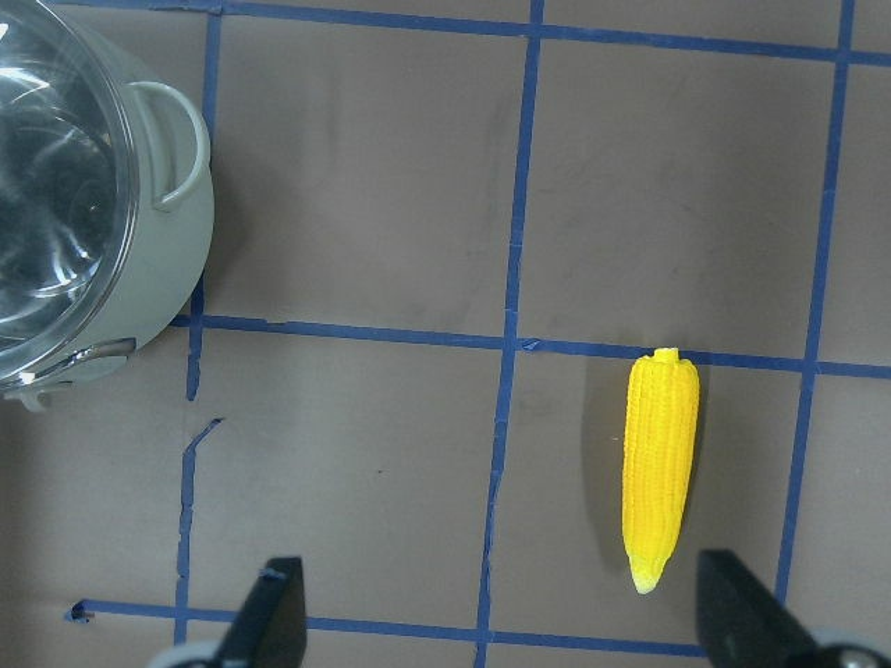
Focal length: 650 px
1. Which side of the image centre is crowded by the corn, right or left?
right
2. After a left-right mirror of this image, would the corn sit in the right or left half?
left
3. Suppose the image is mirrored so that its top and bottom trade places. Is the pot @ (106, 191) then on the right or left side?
left
